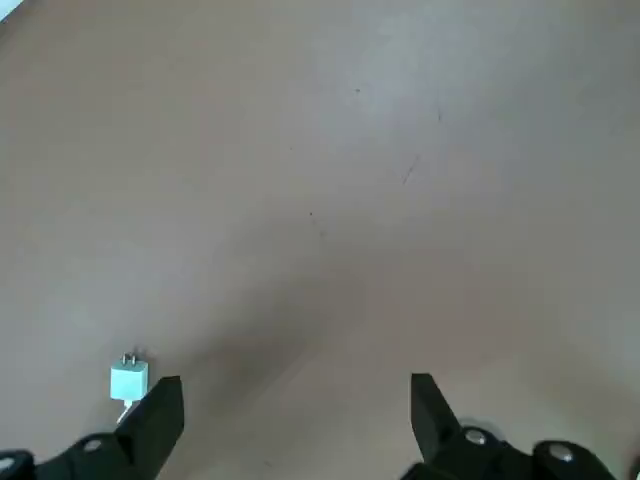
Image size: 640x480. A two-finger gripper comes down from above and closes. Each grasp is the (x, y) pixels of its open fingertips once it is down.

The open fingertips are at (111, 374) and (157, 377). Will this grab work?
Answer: Yes

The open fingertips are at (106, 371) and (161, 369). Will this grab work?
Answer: Yes

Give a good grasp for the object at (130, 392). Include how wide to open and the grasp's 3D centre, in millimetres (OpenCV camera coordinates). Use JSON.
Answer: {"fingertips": [[107, 370], [163, 378]], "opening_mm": 76, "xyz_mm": [-249, 178, 515]}

